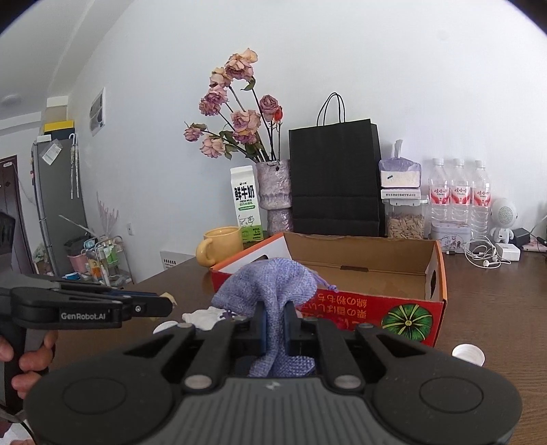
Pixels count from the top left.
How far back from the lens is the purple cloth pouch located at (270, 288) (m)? approximately 0.14 meters
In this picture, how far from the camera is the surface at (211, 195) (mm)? approximately 1060 millimeters
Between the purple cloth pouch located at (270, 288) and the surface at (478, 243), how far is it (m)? approximately 0.62 meters
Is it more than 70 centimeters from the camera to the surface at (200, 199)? yes
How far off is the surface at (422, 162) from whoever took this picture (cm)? approximately 59 centimeters
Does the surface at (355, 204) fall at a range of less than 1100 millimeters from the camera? yes
